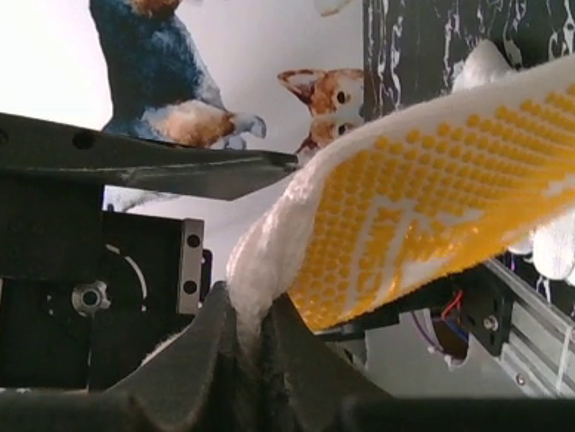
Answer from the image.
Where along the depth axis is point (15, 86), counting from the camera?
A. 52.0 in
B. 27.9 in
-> B
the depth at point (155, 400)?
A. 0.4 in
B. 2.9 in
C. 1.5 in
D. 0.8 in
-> B
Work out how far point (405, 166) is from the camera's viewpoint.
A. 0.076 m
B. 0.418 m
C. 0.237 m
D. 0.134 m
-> D
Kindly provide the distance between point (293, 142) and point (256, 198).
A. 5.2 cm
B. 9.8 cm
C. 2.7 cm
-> B
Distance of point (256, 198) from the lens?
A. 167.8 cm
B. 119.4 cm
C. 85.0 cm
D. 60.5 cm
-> C
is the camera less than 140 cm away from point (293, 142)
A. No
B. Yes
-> B
